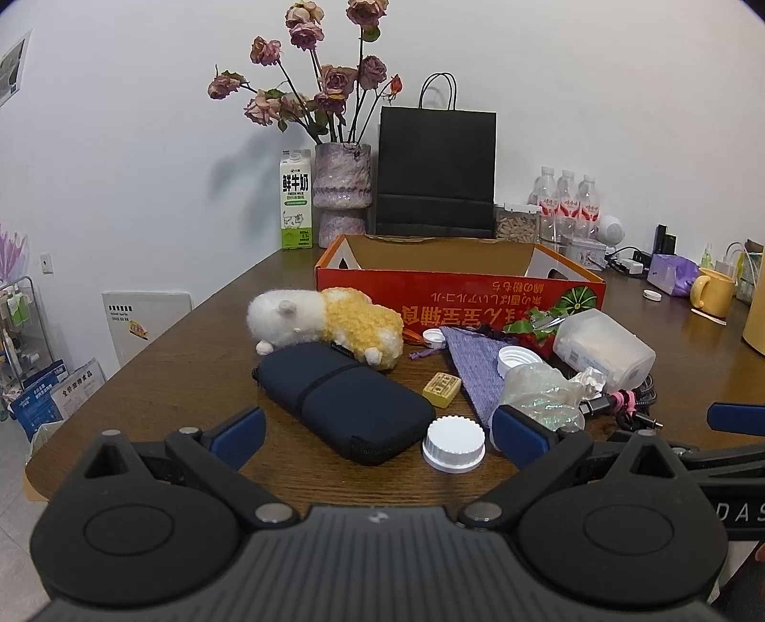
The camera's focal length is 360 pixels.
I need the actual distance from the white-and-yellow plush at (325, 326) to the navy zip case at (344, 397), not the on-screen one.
Approx. 8.9 centimetres
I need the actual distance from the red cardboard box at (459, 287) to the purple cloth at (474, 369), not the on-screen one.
Approx. 9.5 centimetres
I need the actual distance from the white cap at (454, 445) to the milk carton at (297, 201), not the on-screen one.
Approx. 69.5 centimetres
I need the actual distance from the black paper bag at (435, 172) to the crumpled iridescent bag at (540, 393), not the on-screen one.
Approx. 62.3 centimetres
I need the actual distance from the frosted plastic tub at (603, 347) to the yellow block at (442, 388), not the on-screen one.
Approx. 14.8 centimetres
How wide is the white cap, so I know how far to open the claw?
Approx. 4.0 centimetres
